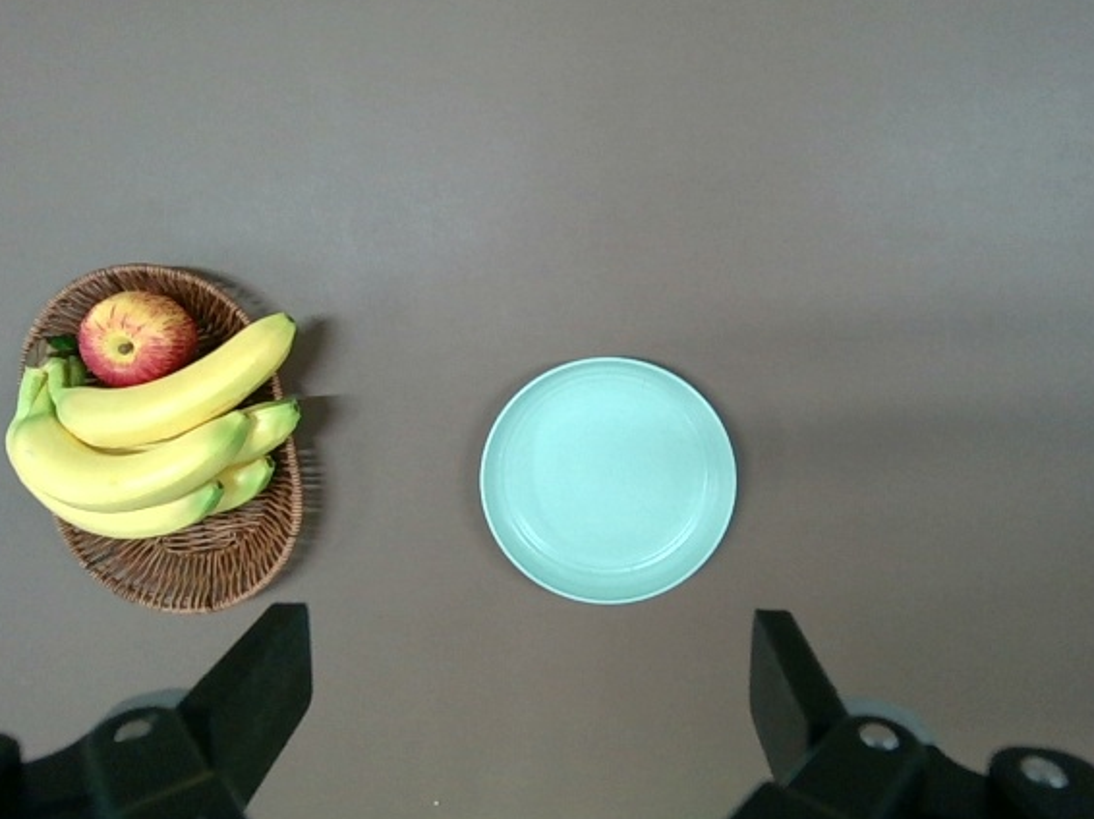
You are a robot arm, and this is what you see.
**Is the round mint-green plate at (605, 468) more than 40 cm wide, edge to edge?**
No

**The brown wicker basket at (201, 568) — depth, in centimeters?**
Roughly 61.4 cm

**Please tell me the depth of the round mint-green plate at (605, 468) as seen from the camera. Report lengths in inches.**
Roughly 23.7 in

